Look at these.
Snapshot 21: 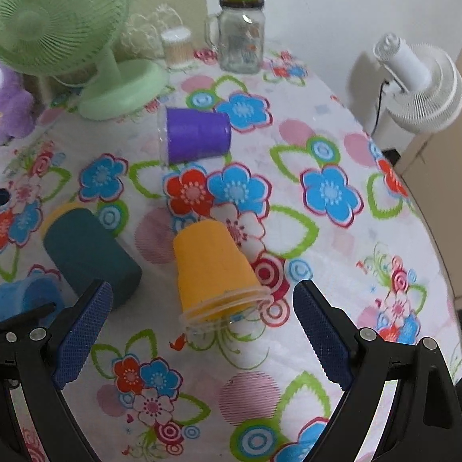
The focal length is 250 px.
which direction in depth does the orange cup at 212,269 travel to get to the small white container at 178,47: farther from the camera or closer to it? Farther.
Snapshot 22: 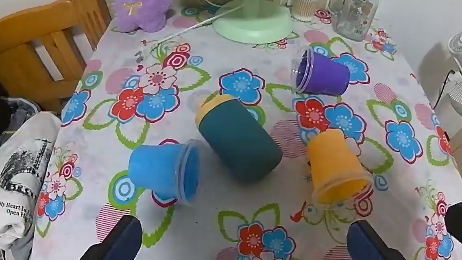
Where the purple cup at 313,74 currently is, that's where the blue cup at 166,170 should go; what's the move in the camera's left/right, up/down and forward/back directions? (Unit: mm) Right 185 millimeters, then up 131 millimeters, then forward 93 millimeters.
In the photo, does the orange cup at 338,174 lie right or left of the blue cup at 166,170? Right.
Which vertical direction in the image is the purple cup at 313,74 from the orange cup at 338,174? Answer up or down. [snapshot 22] Up.
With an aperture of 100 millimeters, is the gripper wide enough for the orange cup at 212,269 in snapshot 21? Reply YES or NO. YES.
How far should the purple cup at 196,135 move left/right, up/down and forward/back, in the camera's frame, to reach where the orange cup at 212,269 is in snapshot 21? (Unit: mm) Right 14 millimeters, then down 125 millimeters, then back 78 millimeters.
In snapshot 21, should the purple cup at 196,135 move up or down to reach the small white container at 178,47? Up.
